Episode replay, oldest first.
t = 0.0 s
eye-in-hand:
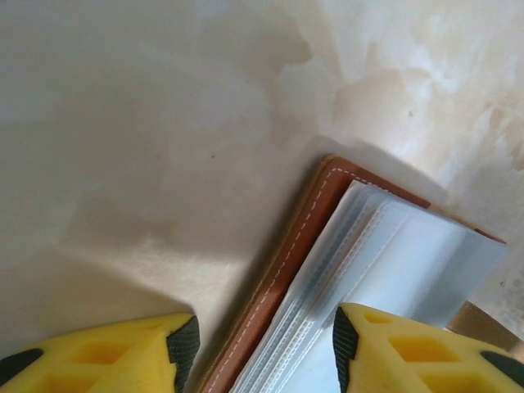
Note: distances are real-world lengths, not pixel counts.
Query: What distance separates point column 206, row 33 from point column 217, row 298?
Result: about 66 millimeters
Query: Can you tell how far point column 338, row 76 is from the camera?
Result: about 74 millimeters
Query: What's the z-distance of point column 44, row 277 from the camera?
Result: about 63 millimeters
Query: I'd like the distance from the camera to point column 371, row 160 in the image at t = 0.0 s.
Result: about 93 millimeters
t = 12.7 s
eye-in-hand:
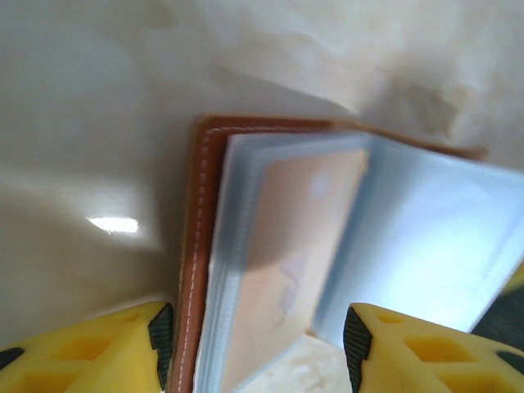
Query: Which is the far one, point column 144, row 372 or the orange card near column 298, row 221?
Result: the orange card near column 298, row 221
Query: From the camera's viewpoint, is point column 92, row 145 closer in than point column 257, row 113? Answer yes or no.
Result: yes
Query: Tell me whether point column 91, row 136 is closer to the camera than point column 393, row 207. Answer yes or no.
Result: yes
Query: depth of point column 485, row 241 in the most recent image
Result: about 129 millimeters
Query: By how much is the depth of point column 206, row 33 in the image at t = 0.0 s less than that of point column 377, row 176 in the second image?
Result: 69 millimeters
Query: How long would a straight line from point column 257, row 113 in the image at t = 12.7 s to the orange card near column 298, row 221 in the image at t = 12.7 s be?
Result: about 36 millimeters
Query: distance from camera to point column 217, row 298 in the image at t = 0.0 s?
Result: about 90 millimeters
